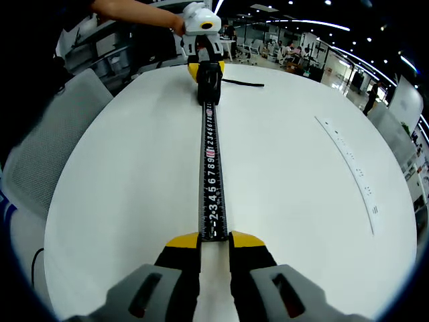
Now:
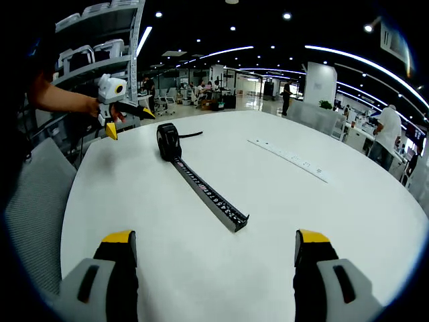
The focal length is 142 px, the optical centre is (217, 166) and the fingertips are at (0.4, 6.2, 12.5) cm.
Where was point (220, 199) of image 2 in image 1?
[218, 175]
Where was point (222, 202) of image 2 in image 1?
[217, 179]
